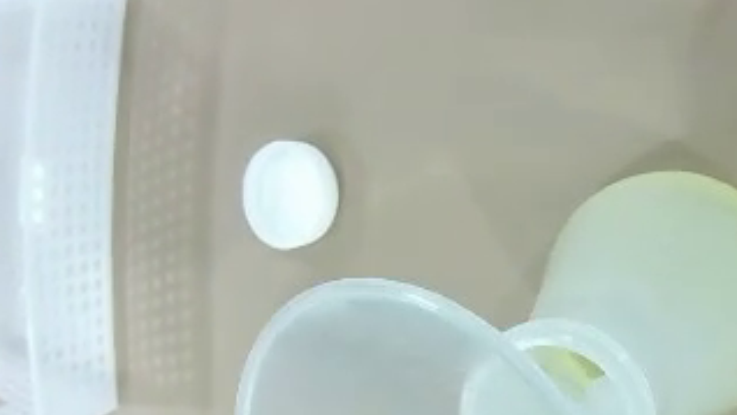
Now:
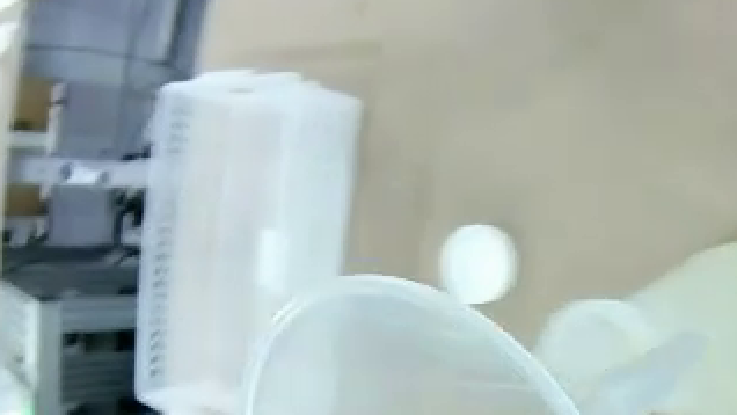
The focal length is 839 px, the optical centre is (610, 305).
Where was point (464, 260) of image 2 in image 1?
[274, 190]
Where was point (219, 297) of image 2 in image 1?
out of view
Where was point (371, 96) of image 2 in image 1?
out of view
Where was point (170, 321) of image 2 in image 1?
out of view
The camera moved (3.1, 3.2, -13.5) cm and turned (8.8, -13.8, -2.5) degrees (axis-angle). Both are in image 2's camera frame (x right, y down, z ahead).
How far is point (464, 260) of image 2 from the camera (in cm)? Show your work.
In image 1: (274, 190)
Lens distortion: too large to triangulate
Depth by eye ~ 56.7 cm
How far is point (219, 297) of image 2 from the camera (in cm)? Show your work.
In image 1: out of view, so can't triangulate
Depth by eye ~ 74.2 cm
